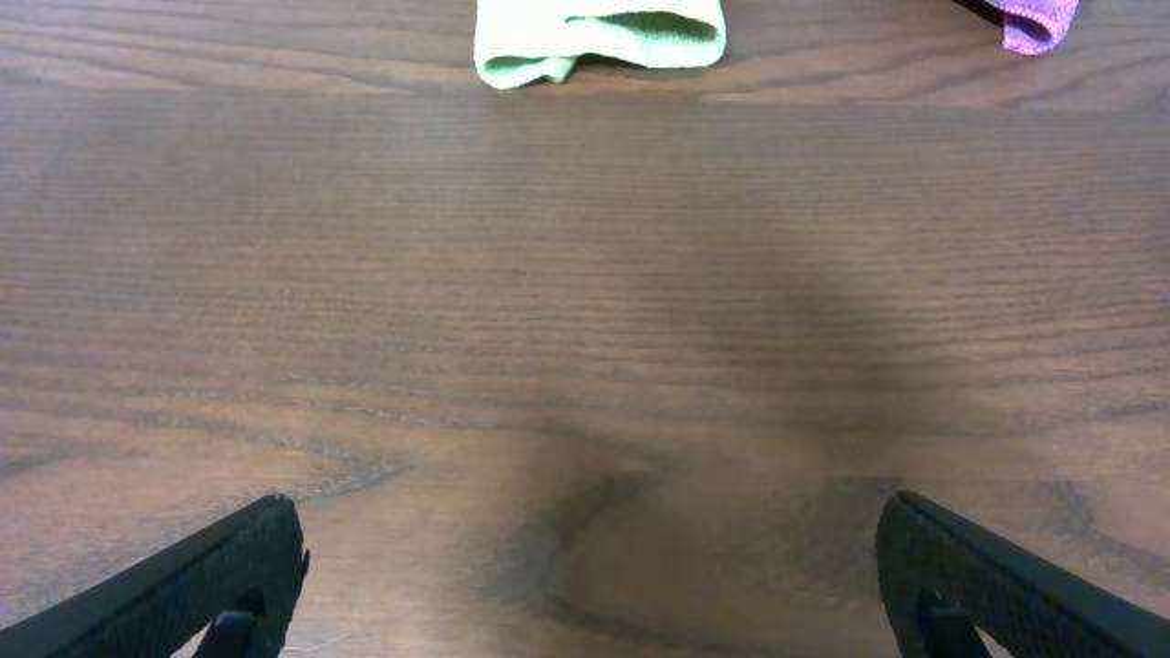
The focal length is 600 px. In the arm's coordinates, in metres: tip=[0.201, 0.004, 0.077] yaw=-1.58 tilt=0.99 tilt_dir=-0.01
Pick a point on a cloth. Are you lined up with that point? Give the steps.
Cloth: at (534, 33)
Where the gripper would land, going straight down: (580, 611)
Error right in the image ~ -0.022 m
Error up in the image ~ 0.242 m
Image right, in the arm's axes = (cos(yaw), sin(yaw)) = (cos(-1.58), sin(-1.58)) = (-0.009, -1.000)
Image up, in the arm's axes = (-sin(yaw), cos(yaw)) = (1.000, -0.009)
Move = error right * image right + error up * image up = -0.022 * (-0.009, -1.000) + 0.242 * (1.000, -0.009) = (0.242, 0.020) m
Goal = tip + move = (0.201, 0.004) + (0.242, 0.020) = (0.443, 0.024) m
Length of the move = sqrt(0.242**2 + 0.020**2) = 0.243 m
Lined up (within 0.02 m)? 0.243 >= 0.02, so no
